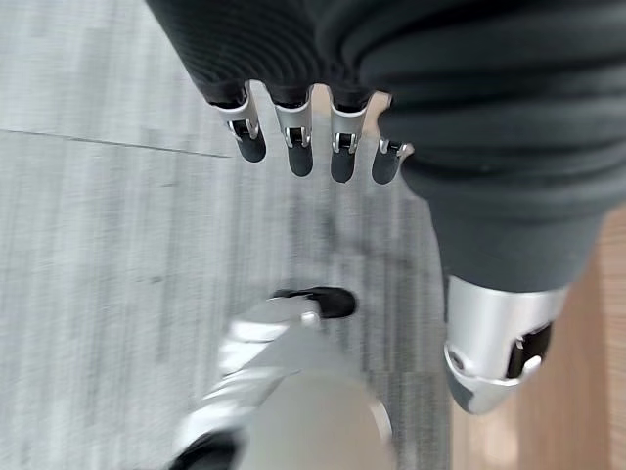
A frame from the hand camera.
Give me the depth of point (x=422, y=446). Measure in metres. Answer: 0.679
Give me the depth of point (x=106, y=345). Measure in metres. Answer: 0.588
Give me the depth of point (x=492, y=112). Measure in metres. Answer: 0.050
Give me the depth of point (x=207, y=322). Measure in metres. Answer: 0.626
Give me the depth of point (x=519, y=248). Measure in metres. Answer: 0.061
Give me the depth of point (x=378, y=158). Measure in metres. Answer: 0.162
